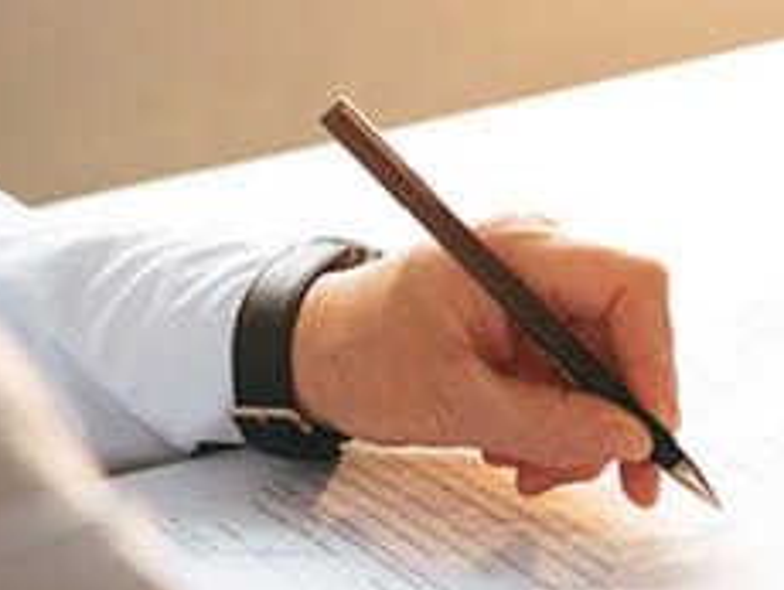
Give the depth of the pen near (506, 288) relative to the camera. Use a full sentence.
The range from the camera to the pen near (506, 288) is 88.5 centimeters.
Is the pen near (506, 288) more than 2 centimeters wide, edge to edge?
No.
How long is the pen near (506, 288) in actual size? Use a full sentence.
The longest visible dimension of the pen near (506, 288) is 15.2 centimeters.
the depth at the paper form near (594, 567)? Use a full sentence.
From the lens, the paper form near (594, 567) is about 85.9 centimeters away.
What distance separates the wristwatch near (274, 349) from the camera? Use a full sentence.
The range from the camera to the wristwatch near (274, 349) is 92.6 centimeters.
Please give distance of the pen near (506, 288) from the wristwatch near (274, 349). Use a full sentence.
The pen near (506, 288) and the wristwatch near (274, 349) are 8.2 centimeters apart.
